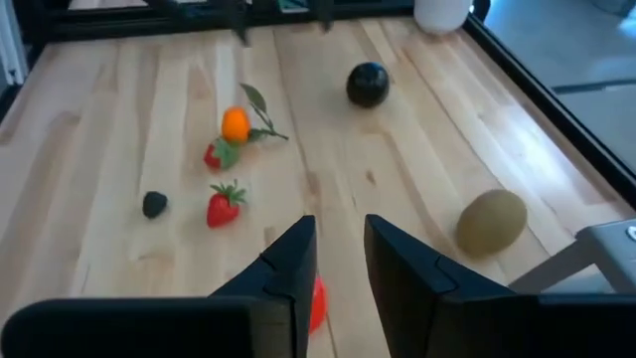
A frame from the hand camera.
gripper-closest of the brown kiwi and the dark round plum at column 368, row 81	the brown kiwi
end effector approach offset of the strawberry at column 224, row 208	19.0 cm
the strawberry at column 224, row 208 sideways distance from gripper	left: 10.1 cm
